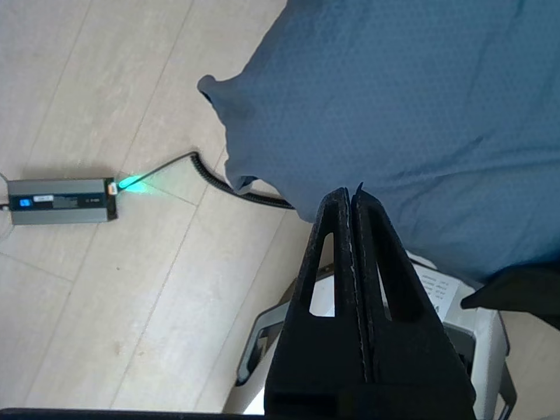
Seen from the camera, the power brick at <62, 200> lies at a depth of ninety-eight centimetres.
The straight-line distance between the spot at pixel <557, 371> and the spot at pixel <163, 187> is one hundred twenty-one centimetres.
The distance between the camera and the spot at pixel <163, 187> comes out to one hundred two centimetres.
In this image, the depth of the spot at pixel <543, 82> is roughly thirty-four centimetres.
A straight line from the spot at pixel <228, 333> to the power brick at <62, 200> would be fifty-four centimetres long.
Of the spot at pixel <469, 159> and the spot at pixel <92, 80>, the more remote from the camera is the spot at pixel <92, 80>.
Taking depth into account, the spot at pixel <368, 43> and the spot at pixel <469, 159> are fifteen centimetres apart.
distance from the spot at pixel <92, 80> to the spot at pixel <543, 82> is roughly one hundred centimetres
